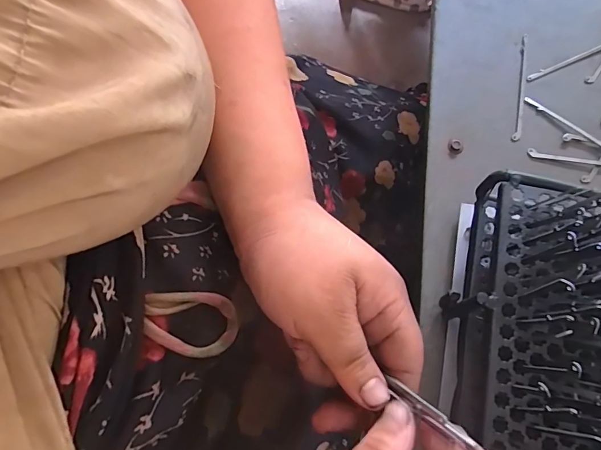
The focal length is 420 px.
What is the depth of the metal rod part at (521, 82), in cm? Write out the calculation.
Edge pixels: (527, 34), (515, 142)
Actual size ~ 9.9 cm
Apparent size = sqrt((527 - 515)**2 + (142 - 34)**2) = 109 px
Depth = focal length * actual size / apparent size = 420 * 9.9 / 109 = 38.1 cm
